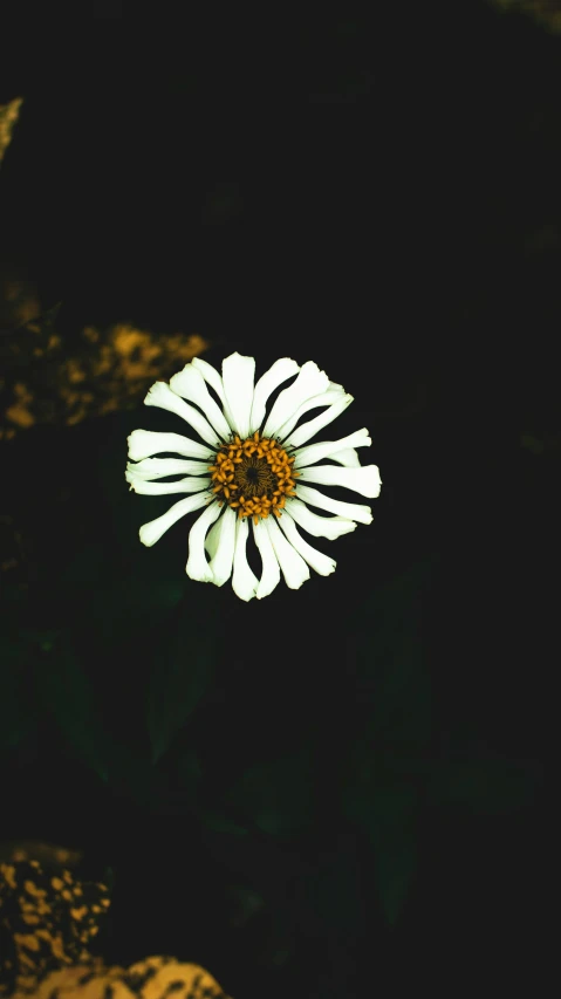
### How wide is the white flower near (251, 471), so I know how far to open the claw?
4.9 centimeters

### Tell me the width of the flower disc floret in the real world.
1.7 centimeters

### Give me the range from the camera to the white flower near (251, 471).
22.4 centimeters

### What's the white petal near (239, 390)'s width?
0.5 centimeters

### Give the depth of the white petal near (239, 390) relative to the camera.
21.6 centimeters

